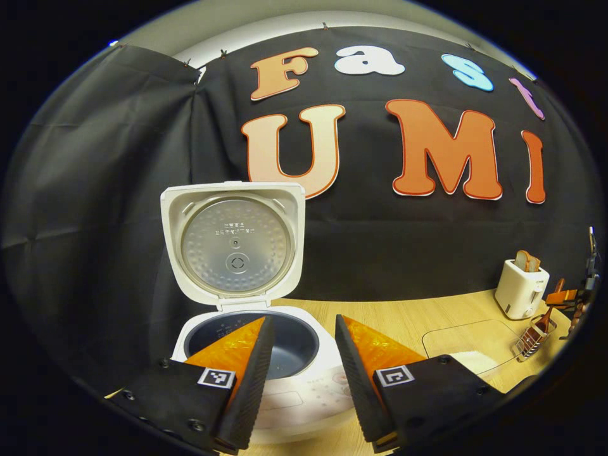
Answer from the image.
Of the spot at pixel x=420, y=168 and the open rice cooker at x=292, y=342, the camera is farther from the spot at pixel x=420, y=168.
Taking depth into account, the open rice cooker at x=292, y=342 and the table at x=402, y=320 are 350 mm apart.
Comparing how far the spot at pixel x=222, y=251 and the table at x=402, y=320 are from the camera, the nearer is the spot at pixel x=222, y=251.
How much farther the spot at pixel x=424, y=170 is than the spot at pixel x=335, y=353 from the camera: 214 mm.
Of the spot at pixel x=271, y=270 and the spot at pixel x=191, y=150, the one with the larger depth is the spot at pixel x=191, y=150.
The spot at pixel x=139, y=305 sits 440 mm from the camera.
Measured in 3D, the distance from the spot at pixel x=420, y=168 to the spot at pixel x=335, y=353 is 485 mm.
